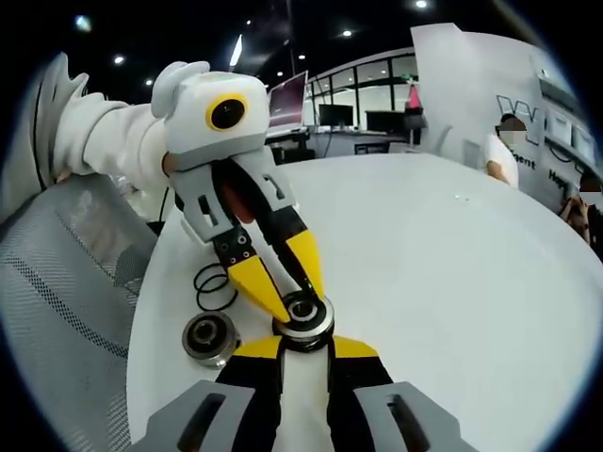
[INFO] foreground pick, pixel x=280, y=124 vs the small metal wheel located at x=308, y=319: the small metal wheel located at x=308, y=319
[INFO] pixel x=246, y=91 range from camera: 9.4 cm
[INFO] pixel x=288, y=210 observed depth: 13.9 cm
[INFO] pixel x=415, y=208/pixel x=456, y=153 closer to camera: pixel x=415, y=208
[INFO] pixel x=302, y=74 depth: 55.1 cm
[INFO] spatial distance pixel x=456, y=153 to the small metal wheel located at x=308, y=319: 200.4 cm
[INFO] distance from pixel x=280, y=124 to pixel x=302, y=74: 25.1 cm
